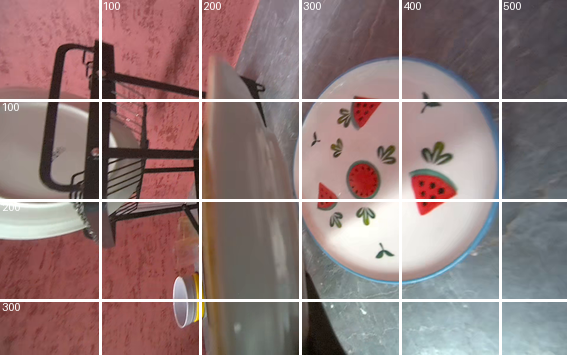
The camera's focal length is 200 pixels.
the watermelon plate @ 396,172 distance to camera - 19.2 cm
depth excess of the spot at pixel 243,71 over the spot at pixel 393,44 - 26.1 cm
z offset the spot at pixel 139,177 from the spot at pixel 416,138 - 12.9 cm
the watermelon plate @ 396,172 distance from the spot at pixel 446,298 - 10.7 cm
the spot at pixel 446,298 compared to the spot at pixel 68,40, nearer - The spot at pixel 446,298
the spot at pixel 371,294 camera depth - 22.0 cm
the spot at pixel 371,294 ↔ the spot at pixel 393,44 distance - 24.7 cm
